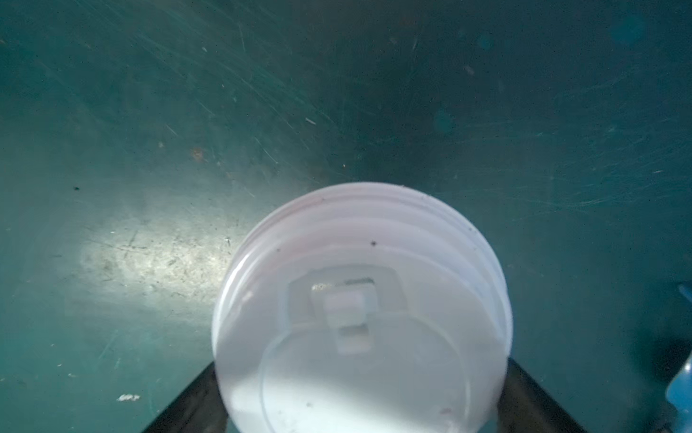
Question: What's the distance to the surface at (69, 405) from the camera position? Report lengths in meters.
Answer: Close to 0.218 m.

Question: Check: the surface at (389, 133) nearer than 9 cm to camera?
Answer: No.

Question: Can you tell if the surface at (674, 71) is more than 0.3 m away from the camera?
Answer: No.

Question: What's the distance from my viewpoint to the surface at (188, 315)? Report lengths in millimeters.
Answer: Around 208 mm.

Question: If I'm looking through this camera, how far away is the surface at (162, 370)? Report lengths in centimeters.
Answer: Around 21.7 cm.

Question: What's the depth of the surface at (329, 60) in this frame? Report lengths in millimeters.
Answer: It's 175 mm away.

